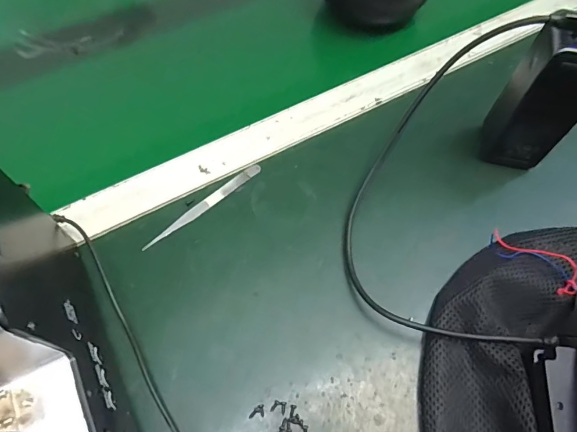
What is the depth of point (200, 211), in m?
0.374
